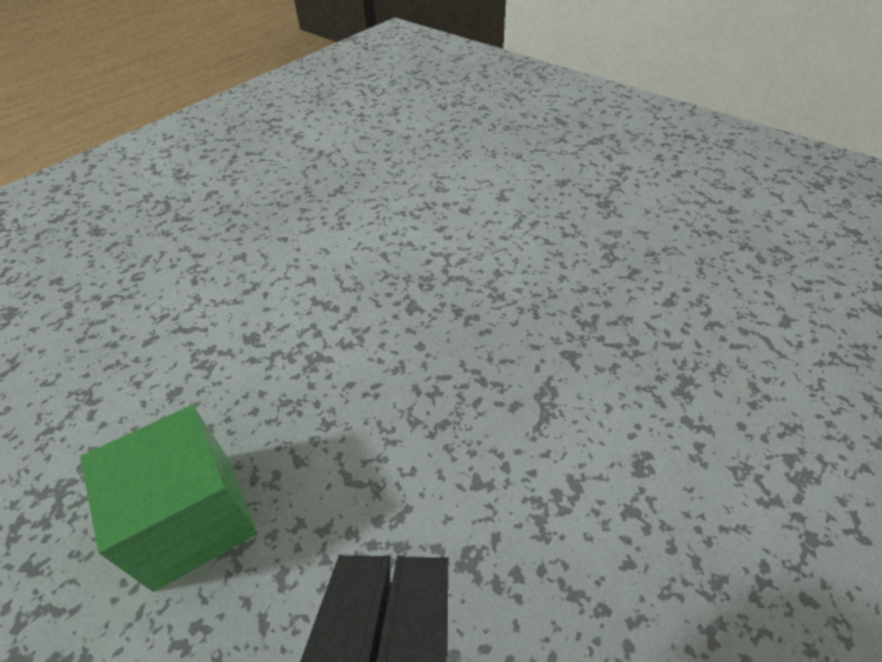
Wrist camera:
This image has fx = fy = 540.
In which lateral direction, left or right, does the block at 164,499 sit relative to the gripper?
Answer:
My answer: left.
What is the distance between the camera and the block at 164,499? A rough figure will do.
Answer:
0.13 metres or so.
What's the lateral misalignment of the spot at 685,581 relative to the jaws? A rough figure will do.
Answer:
That's 0.07 metres to the right.
what's the forward distance to the spot at 685,581 from the fingertips along the gripper's axis
A rough figure will do.
Answer:
About 0.05 metres, forward only.
